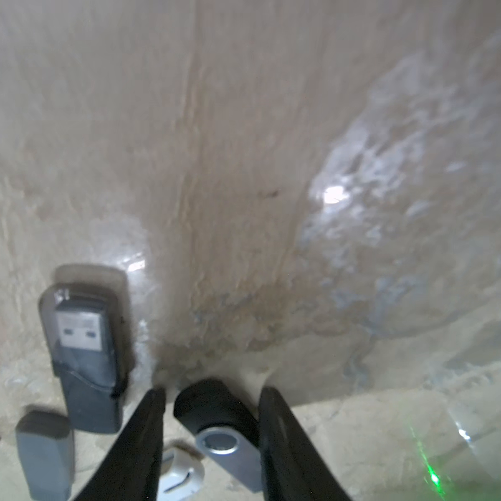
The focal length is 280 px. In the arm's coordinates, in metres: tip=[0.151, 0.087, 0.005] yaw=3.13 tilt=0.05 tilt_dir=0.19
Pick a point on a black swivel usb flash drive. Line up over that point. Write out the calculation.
Black swivel usb flash drive: pixel (220, 418)
Going straight down, the gripper lands at: (212, 408)
Error right in the picture: about 0.002 m
Error up in the picture: about 0.001 m
Picture right, in the arm's axes = (cos(yaw), sin(yaw)) = (cos(3.13), sin(3.13)) = (-1.000, 0.012)
Picture up, in the arm's axes = (-sin(yaw), cos(yaw)) = (-0.012, -1.000)
Move = error right * picture right + error up * picture up = 0.002 * (-1.000, 0.012) + 0.001 * (-0.012, -1.000) = (-0.002, -0.001) m
Goal = tip + move = (0.151, 0.087) + (-0.002, -0.001) = (0.149, 0.086) m
Length of the move = sqrt((-0.002)^2 + (-0.001)^2) = 0.002 m
Lined up already (within 0.02 m)? 0.002 < 0.02, so yes
